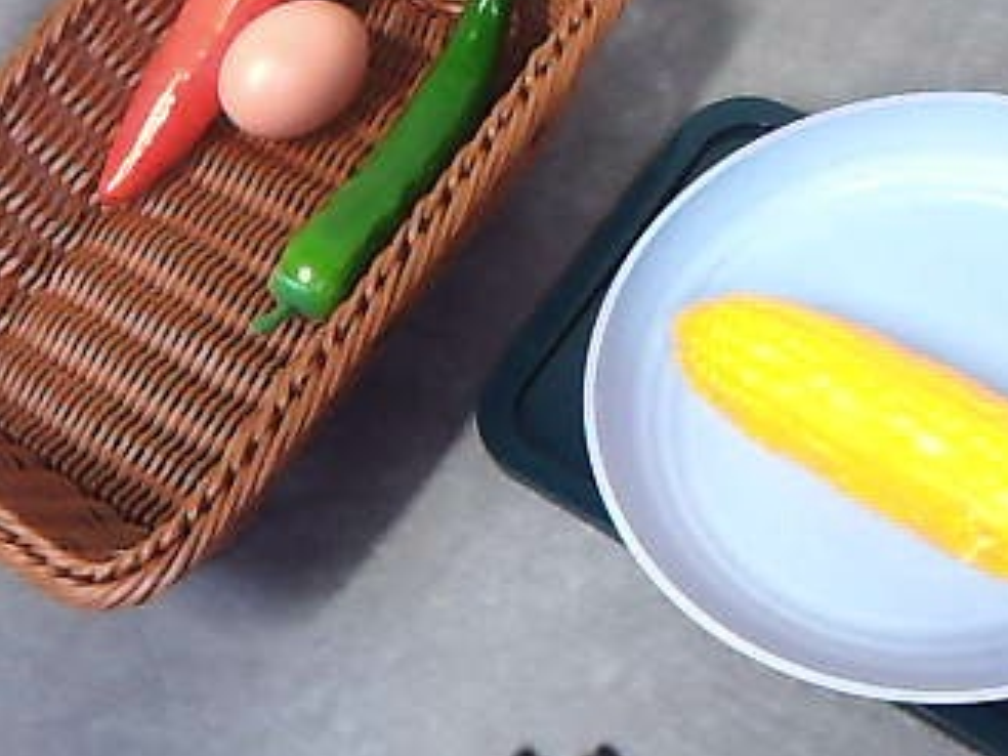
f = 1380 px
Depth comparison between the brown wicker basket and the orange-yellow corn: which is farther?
Farther: the brown wicker basket
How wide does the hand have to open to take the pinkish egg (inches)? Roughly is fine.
Close to 2 inches.
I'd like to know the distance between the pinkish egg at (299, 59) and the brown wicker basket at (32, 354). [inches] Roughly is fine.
About 6 inches apart.
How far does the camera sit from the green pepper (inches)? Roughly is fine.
It's roughly 18 inches from the lens.
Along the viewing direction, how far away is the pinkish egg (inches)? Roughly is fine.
Close to 19 inches.
